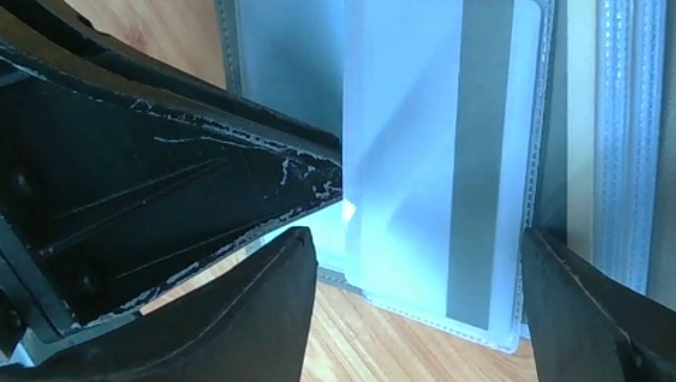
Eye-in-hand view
Camera-to-point at (630, 324) range? -> Roughly 8.1 cm from the viewpoint.
Give me the range from the camera to the point at (116, 44). -> Around 18.0 cm.
Can you tell me whether the point at (627, 345) or the point at (511, 136) is closer to the camera? -> the point at (627, 345)
Which is at a greater distance from the camera, the point at (44, 210) or the point at (668, 287)? -> I think the point at (44, 210).
How far is it from the point at (44, 210) over to the point at (116, 44)? -> ~5.1 cm
Let me know the depth of the point at (239, 29). -> 20.9 cm from the camera.
Straight-line distance, the point at (239, 29) to the point at (511, 136)? -> roughly 10.9 cm
